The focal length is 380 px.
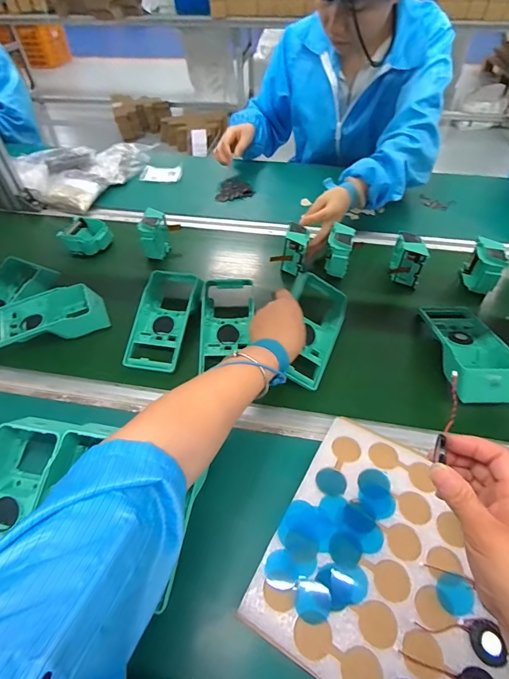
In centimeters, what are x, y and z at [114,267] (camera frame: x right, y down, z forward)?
(-30.6, -15.8, 82.4)

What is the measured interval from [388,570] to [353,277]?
18.33 inches

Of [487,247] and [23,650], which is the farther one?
[487,247]

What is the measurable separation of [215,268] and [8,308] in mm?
379

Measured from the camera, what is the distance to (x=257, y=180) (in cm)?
96.8

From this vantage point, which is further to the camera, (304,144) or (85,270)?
(304,144)

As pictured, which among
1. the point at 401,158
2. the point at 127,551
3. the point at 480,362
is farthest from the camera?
the point at 401,158

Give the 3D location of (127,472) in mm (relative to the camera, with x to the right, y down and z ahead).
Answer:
(-94, 99, 278)

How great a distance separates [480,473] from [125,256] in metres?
0.75

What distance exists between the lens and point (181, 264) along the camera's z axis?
0.77 meters

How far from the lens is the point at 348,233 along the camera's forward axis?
653 millimetres

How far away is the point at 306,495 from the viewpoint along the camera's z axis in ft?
1.38

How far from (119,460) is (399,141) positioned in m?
0.77

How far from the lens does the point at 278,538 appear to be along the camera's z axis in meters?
0.40

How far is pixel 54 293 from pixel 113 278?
0.22 metres

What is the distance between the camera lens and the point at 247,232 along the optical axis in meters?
0.79

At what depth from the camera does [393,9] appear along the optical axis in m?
0.77

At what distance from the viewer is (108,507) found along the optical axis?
26.2cm

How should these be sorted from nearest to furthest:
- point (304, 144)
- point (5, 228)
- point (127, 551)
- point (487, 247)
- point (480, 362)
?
point (127, 551) < point (480, 362) < point (487, 247) < point (5, 228) < point (304, 144)

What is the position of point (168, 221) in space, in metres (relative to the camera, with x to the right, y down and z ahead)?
(-0.167, -0.228, 0.730)

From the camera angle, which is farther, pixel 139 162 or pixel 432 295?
pixel 139 162

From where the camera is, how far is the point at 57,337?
23.92 inches

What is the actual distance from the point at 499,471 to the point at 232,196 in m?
0.77
